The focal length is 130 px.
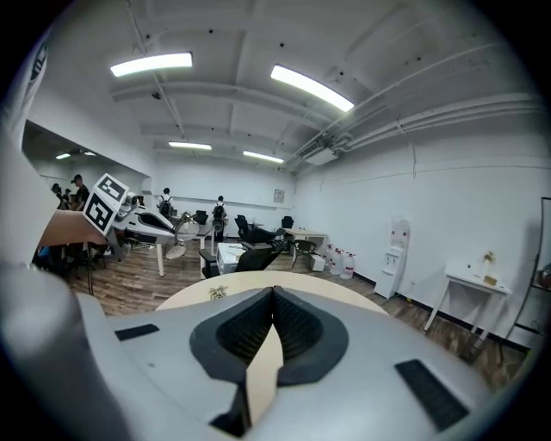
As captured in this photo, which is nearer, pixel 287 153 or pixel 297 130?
pixel 297 130

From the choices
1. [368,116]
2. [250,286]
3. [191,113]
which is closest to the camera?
[250,286]

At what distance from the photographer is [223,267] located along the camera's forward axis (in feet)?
3.637

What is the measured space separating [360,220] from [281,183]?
334.9 cm

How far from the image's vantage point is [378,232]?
205.3 centimetres

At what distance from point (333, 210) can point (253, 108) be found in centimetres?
308.5

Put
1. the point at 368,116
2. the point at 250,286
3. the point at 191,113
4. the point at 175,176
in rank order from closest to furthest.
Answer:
the point at 250,286
the point at 368,116
the point at 191,113
the point at 175,176

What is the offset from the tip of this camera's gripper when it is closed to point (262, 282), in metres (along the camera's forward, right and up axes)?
(0.612, -0.074, -0.302)

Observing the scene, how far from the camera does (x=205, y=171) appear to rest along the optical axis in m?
4.025

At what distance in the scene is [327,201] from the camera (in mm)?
3452

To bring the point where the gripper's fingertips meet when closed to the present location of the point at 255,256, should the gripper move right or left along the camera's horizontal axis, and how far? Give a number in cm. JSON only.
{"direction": "left", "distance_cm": 13.9}

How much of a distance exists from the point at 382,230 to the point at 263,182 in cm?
403.7

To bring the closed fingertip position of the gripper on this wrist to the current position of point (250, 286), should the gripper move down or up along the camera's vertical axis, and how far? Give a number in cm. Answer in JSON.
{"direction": "down", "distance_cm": 29.8}

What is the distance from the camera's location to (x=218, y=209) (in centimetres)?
373.8

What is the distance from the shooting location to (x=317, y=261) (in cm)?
261.8

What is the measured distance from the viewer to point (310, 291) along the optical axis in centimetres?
67.4

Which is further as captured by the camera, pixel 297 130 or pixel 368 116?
pixel 297 130

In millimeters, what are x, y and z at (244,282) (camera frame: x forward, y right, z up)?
(701, -184, -345)

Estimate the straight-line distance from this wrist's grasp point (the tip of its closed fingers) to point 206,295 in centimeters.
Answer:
60.3

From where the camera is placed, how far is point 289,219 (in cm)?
517.5

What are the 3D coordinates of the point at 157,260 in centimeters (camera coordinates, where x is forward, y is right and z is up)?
(196.4, -232.0, -74.9)

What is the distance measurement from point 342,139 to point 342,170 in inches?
32.76

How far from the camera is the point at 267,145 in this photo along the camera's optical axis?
3515mm

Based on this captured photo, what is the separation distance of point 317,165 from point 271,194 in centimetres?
196.5

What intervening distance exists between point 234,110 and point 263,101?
2.269 ft

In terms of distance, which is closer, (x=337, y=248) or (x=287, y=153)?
(x=337, y=248)

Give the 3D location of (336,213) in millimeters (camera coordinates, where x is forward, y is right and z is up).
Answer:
(3126, 1524, 228)
